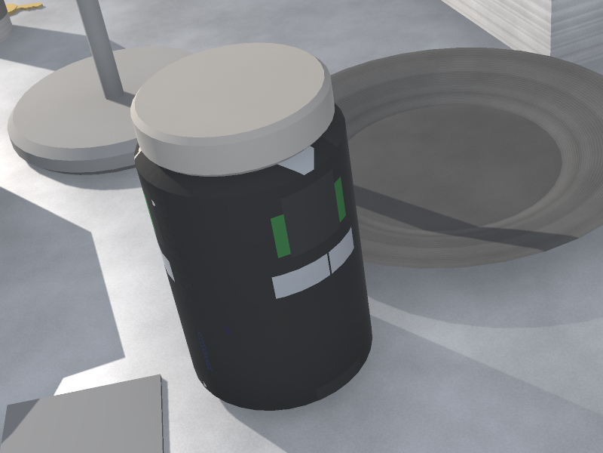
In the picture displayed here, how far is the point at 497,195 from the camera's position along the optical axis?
18.06 inches

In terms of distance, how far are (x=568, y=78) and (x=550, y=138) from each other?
4.6 cm

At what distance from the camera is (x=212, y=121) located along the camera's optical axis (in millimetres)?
305

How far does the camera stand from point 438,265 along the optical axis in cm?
40.2

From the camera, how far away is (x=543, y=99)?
51.5cm

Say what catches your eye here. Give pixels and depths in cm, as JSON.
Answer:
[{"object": "jar", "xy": [256, 221], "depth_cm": 31.0}]

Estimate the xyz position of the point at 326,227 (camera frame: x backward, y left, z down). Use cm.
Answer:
(-32.6, -0.9, 0.0)

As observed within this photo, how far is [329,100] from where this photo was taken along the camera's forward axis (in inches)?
12.45

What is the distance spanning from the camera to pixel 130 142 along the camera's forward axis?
0.525 metres

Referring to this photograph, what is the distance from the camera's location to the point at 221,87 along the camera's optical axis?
1.060 ft

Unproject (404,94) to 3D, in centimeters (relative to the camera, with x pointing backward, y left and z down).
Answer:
(-54.2, -5.9, -7.6)

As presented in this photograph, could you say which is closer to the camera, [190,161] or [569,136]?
[190,161]

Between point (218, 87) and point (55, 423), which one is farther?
point (55, 423)

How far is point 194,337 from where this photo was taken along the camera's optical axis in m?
0.360

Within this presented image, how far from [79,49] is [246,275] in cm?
40.8

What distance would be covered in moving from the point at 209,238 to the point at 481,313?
5.51 inches

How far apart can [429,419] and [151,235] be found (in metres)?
0.188

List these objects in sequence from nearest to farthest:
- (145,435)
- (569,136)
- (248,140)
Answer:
1. (248,140)
2. (145,435)
3. (569,136)
